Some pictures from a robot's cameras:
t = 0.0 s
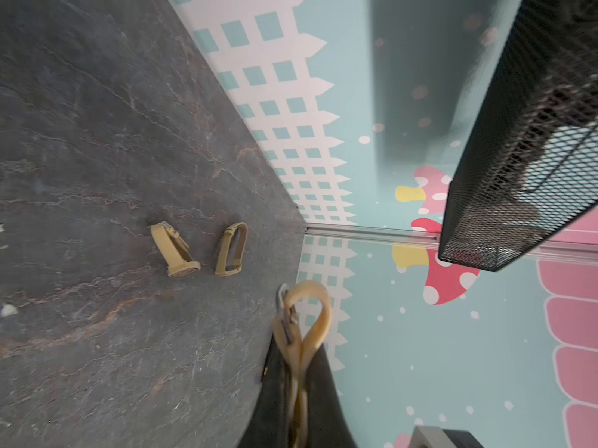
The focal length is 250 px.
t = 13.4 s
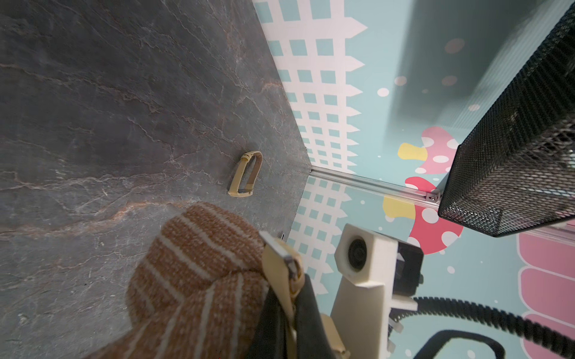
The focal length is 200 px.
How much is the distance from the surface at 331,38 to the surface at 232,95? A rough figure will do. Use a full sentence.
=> The surface at 331,38 and the surface at 232,95 are 19 centimeters apart.
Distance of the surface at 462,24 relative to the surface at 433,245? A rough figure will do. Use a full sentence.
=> The direct distance between the surface at 433,245 and the surface at 462,24 works out to 57 centimeters.
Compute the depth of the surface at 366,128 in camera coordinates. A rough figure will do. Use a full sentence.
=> The camera is separated from the surface at 366,128 by 50 centimeters.
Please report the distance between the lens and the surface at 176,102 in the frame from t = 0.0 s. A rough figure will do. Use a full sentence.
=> The depth of the surface at 176,102 in the frame from t = 0.0 s is 33 centimeters.
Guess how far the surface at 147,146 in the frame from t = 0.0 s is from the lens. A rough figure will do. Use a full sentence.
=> The estimated depth of the surface at 147,146 in the frame from t = 0.0 s from the camera is 28 centimeters.
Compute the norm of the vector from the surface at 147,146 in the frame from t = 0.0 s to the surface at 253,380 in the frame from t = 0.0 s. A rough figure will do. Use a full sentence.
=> The straight-line distance between the surface at 147,146 in the frame from t = 0.0 s and the surface at 253,380 in the frame from t = 0.0 s is 57 centimeters.
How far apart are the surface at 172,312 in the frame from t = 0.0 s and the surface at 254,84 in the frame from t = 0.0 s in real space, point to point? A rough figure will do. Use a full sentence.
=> In the real scene, the surface at 172,312 in the frame from t = 0.0 s and the surface at 254,84 in the frame from t = 0.0 s are separated by 34 centimeters, point to point.
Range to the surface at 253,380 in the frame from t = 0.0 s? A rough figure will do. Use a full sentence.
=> Looking through the camera, the surface at 253,380 in the frame from t = 0.0 s is about 63 centimeters away.
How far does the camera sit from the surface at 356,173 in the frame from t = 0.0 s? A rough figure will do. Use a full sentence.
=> The camera is separated from the surface at 356,173 in the frame from t = 0.0 s by 56 centimeters.
